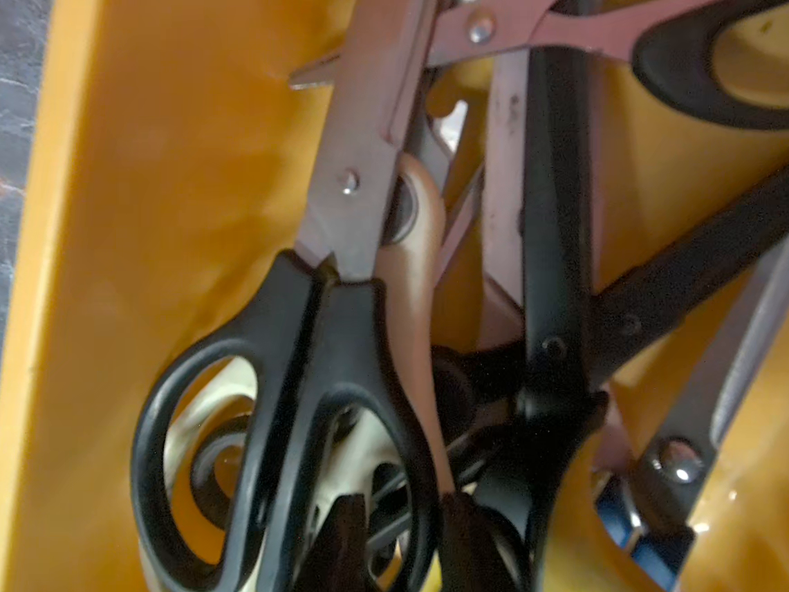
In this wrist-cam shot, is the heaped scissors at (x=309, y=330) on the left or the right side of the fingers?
left
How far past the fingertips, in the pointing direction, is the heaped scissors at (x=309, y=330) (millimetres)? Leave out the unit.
16
